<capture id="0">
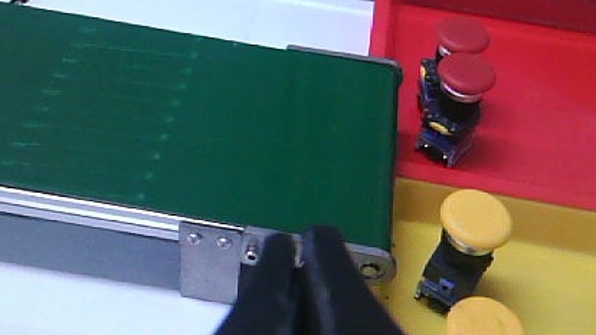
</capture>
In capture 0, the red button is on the right.
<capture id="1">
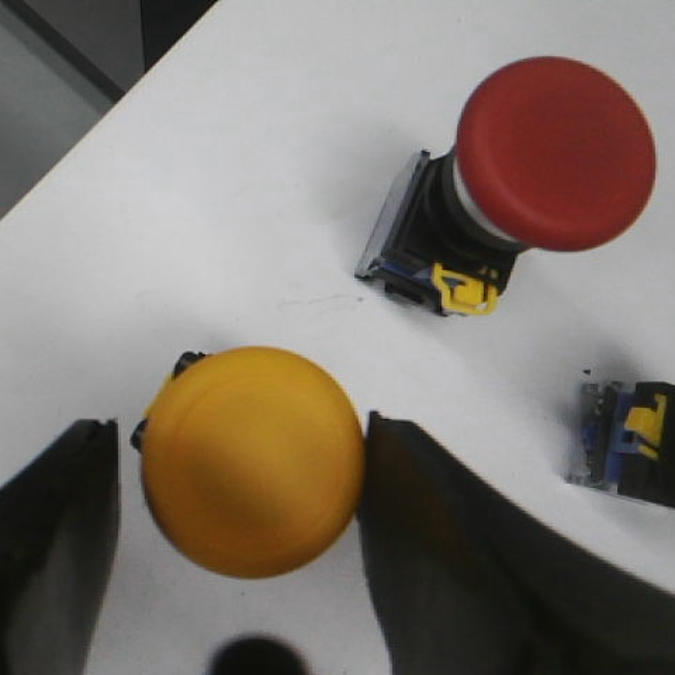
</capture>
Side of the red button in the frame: right.
